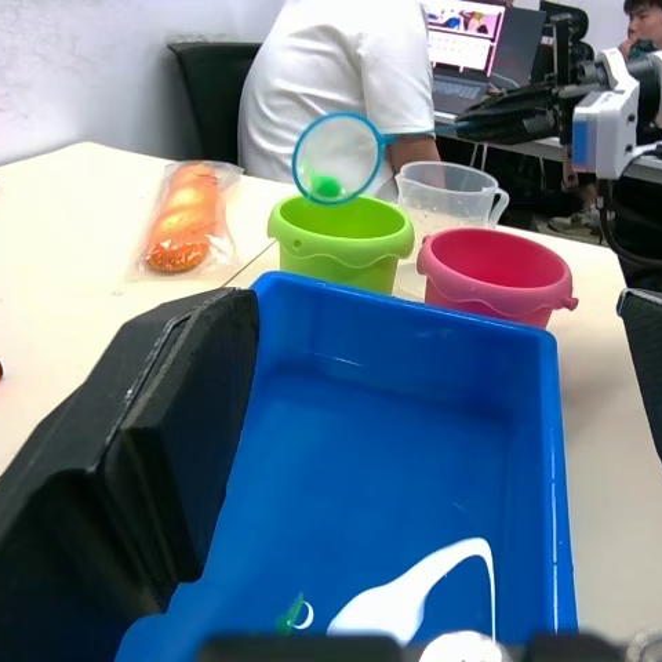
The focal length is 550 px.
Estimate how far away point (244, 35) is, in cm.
106.4
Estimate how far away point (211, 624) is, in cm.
23.0
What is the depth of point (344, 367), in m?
0.374
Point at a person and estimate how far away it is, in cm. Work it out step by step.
Pixel: (341, 86)
Edge pixels: (240, 99), (432, 99)
Size in pixels = 432 − 240 = 192 px
True size ≈ 34.3 cm
Distance from the camera = focal length × true size ÷ size in pixels = 550 × 34.3 ÷ 192 = 98.3 cm
